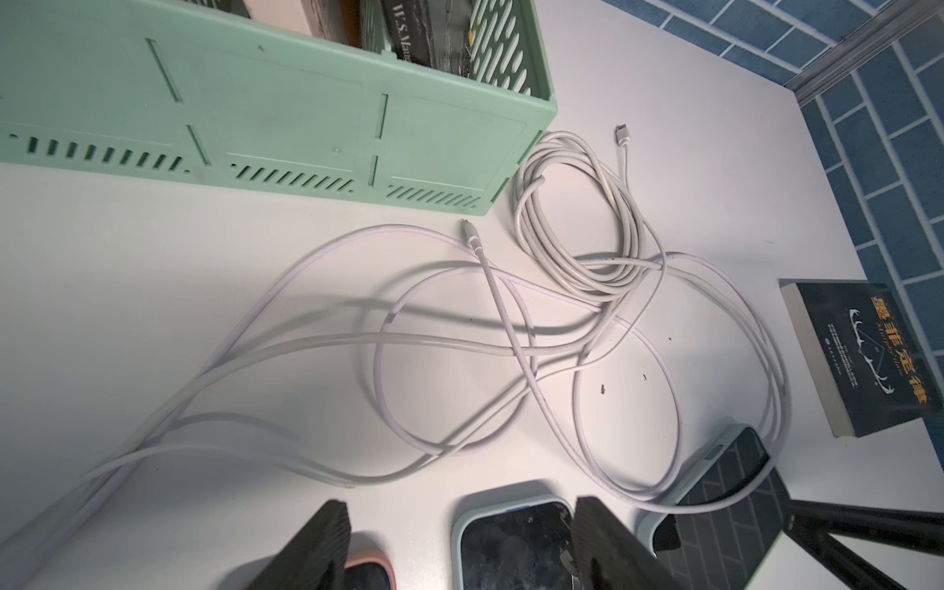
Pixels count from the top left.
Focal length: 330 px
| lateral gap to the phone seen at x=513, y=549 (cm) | right by 2.8 |
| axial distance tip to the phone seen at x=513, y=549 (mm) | 43 |
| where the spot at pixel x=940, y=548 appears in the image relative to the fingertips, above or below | below |
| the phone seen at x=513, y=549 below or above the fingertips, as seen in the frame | below |
